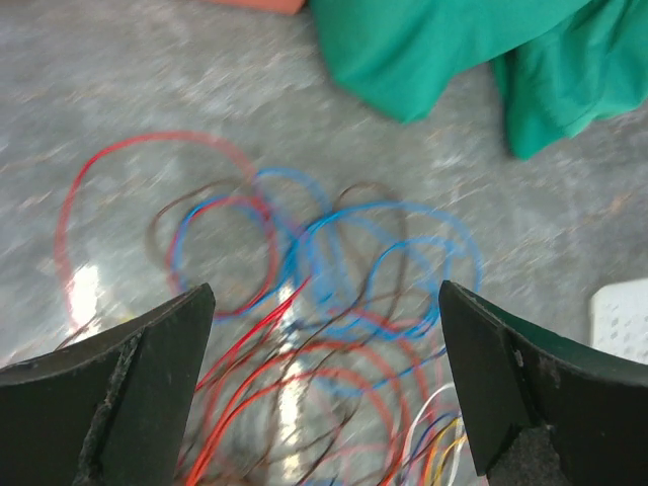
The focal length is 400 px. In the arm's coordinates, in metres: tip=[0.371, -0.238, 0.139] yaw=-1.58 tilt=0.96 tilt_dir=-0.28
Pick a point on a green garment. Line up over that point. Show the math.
Green garment: pixel (570, 58)
Spot straight below the gripper: (261, 278)
Gap right in the image ≈ 0.222 m
Gap up in the image ≈ 0.162 m
Image right, in the arm's axes = (cos(yaw), sin(yaw)) = (cos(-1.58), sin(-1.58)) = (-0.009, -1.000)
Image up, in the arm's axes = (-sin(yaw), cos(yaw)) = (1.000, -0.009)
Move = gap right × image right + gap up × image up = 0.222 × (-0.009, -1.000) + 0.162 × (1.000, -0.009) = (0.160, -0.223) m
New position = tip + move = (0.371, -0.238) + (0.160, -0.223) = (0.531, -0.461) m
Length of the move = √(0.160² + (-0.223)²) = 0.274 m
Already lined up (within 0.02 m)? 0.274 ≥ 0.02, so no
